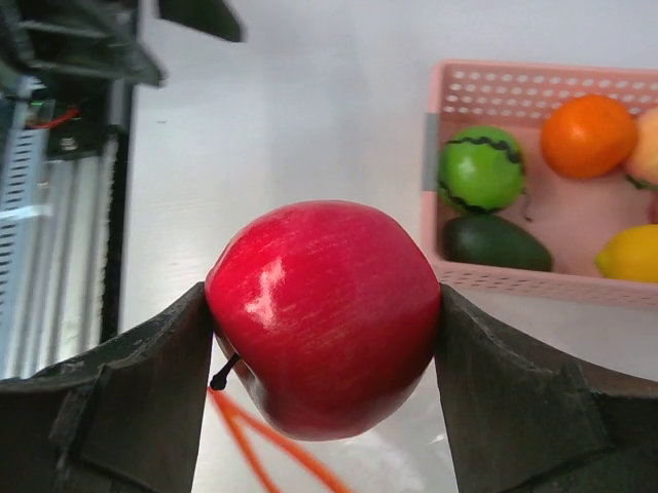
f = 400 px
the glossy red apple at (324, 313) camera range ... 10.4 centimeters
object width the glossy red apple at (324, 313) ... 6.7 centimeters
